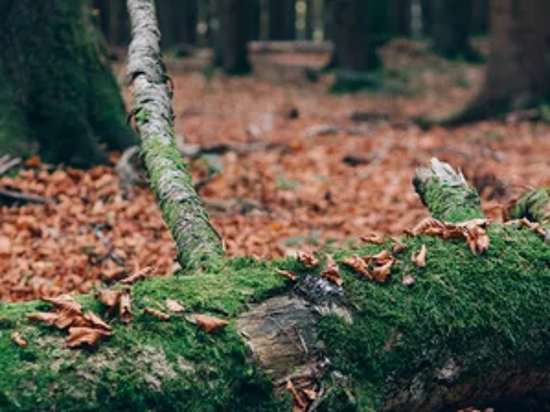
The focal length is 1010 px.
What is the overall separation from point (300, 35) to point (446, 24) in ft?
62.1

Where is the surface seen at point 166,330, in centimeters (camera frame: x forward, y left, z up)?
(296, 32, -36)

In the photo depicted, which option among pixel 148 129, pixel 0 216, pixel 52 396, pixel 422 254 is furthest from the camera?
pixel 0 216

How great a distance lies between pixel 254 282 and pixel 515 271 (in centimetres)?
94

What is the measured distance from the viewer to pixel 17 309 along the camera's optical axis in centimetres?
299

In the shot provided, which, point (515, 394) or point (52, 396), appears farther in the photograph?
point (515, 394)

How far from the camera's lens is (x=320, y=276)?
3.20 metres

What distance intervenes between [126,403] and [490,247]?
1.45 m

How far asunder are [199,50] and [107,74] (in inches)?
694

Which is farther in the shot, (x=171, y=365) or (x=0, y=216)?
(x=0, y=216)

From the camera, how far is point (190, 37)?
25.8 meters

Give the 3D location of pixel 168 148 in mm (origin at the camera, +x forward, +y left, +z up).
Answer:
(4071, 421, 228)

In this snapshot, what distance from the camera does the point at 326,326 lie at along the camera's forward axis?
309 centimetres

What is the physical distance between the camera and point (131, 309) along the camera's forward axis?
2.99 m

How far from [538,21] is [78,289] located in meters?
8.44

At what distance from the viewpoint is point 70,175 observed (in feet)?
23.8

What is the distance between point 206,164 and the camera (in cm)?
776

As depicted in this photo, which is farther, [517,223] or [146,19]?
[146,19]

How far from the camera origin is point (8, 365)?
9.04 feet

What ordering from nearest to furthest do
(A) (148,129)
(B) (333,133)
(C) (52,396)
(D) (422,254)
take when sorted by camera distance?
1. (C) (52,396)
2. (D) (422,254)
3. (A) (148,129)
4. (B) (333,133)

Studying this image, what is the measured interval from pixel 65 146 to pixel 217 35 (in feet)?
40.8

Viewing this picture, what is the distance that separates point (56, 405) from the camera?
8.93 feet

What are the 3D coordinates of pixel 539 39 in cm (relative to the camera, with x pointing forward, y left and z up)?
(1216, -321, 202)
